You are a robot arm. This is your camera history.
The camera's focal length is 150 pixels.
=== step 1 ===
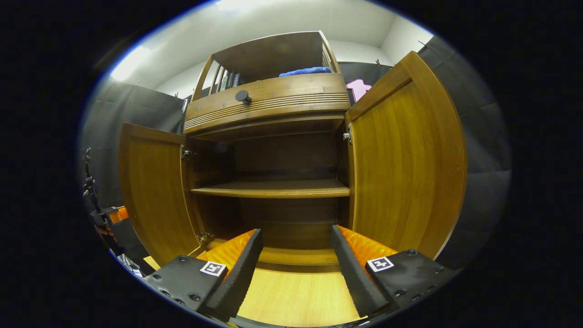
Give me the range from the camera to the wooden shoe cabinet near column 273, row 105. 37.6 centimetres
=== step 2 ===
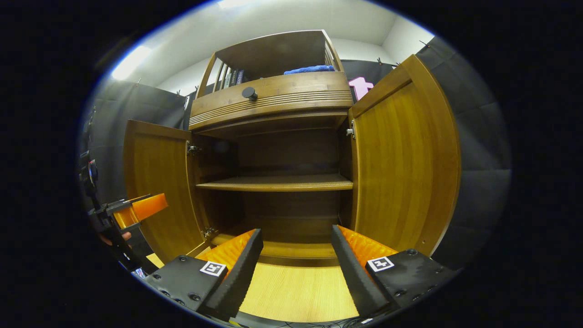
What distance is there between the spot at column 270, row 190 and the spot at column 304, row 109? 28.5 centimetres
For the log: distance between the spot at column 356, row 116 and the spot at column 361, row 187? 19.9 centimetres
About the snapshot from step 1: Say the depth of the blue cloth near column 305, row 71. 39.2 centimetres
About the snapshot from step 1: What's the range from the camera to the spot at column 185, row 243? 36.3 centimetres
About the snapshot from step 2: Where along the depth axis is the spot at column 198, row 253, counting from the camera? 39.3 centimetres
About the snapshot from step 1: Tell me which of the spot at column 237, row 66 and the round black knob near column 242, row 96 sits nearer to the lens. the round black knob near column 242, row 96
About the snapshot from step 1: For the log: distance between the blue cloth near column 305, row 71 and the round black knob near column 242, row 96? 23.6 centimetres
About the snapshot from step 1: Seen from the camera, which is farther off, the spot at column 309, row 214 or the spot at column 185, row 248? the spot at column 309, row 214
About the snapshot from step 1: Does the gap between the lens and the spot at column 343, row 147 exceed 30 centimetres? yes
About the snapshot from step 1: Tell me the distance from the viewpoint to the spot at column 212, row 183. 59.7 centimetres
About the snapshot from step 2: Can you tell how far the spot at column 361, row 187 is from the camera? 33.3 centimetres
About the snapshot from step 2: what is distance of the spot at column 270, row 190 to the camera 42.3 centimetres
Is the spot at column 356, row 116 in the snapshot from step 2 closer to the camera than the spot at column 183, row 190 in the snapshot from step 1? yes
